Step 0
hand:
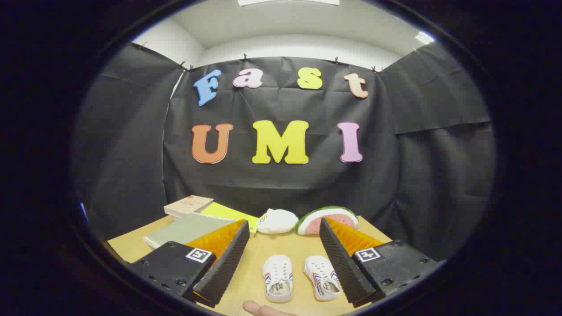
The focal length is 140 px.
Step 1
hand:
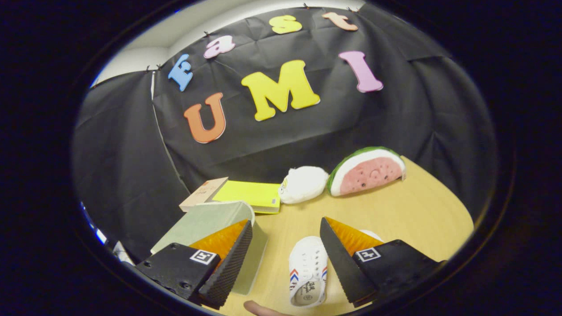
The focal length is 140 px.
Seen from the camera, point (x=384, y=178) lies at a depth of 38.8 cm.
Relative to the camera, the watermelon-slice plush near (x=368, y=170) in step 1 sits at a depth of 39.8 cm.
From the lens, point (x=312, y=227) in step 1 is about 35.9 cm away.
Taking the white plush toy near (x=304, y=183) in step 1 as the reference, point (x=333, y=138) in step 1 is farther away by 20.9 cm.
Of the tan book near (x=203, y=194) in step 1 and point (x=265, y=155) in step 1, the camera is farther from point (x=265, y=155) in step 1.
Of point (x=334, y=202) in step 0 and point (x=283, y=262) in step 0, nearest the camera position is point (x=283, y=262) in step 0.
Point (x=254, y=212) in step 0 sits 84.1 cm from the camera.
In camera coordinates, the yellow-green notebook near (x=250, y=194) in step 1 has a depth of 51.9 cm.
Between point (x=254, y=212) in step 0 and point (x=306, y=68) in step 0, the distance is 125.7 cm.
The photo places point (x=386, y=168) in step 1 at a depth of 37.6 cm.
